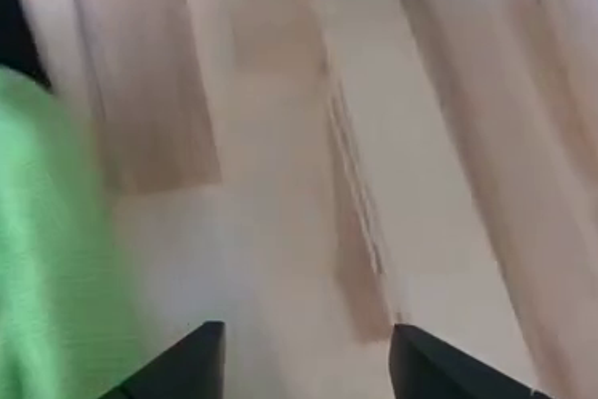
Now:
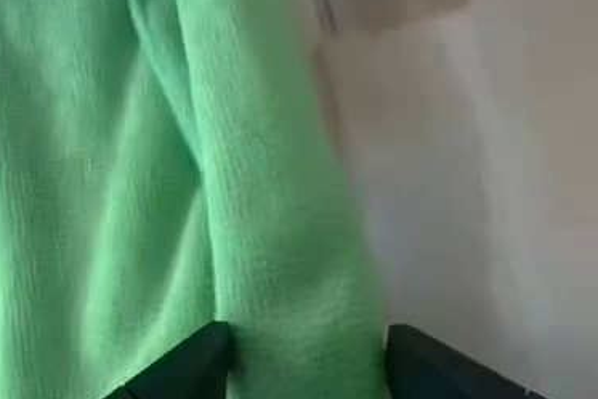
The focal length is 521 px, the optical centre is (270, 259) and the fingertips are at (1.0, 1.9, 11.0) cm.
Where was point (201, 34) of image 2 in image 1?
[19, 177]
